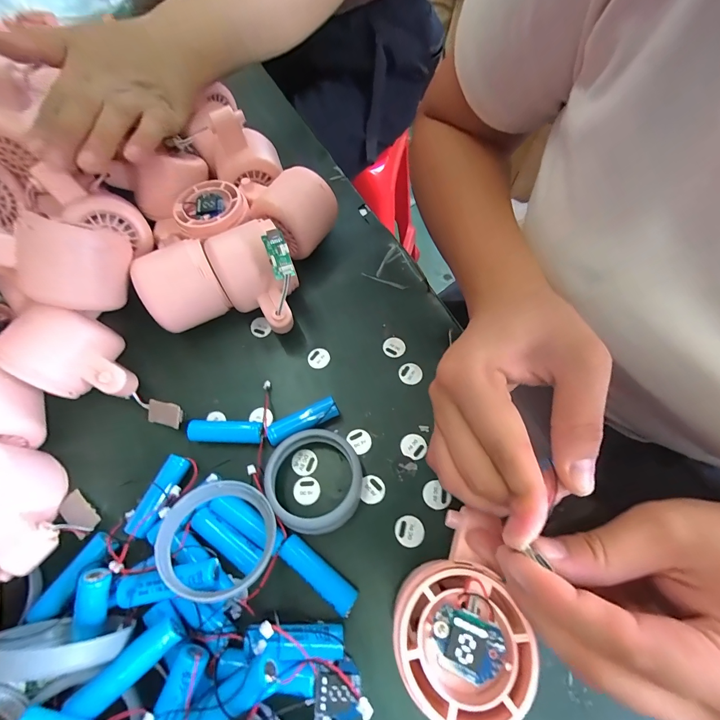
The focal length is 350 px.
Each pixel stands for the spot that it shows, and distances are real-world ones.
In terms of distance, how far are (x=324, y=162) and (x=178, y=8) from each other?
0.533 ft

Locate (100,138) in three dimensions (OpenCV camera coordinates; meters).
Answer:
(-0.178, -0.152, 0.241)

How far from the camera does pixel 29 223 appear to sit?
202mm

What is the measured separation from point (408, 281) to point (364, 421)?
0.12 m

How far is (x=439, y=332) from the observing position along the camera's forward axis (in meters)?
0.27

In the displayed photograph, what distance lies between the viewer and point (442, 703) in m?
0.14

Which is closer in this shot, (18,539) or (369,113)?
(18,539)

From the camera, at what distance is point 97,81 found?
0.843ft

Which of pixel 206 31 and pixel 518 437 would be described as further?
pixel 206 31

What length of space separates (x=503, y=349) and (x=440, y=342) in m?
0.11

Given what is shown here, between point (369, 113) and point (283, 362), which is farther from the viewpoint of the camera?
point (369, 113)

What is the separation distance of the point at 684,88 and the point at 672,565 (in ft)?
0.60

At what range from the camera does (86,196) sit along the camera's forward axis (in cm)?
25.7

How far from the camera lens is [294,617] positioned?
0.649 feet

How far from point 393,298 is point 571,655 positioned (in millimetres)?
232

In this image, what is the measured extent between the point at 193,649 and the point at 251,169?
0.33m

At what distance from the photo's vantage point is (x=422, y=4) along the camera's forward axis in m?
0.62

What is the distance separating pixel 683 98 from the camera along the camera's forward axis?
0.14m

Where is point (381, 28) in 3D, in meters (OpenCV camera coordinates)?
(0.035, -0.555, 0.590)

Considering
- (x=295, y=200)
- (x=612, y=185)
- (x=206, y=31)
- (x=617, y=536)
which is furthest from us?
(x=206, y=31)

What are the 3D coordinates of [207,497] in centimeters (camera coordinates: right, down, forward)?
(-8.8, 8.0, 20.4)

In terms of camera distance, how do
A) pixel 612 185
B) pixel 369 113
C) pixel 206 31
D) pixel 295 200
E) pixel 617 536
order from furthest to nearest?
pixel 369 113
pixel 206 31
pixel 295 200
pixel 612 185
pixel 617 536

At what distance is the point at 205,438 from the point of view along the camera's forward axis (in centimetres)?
23.7
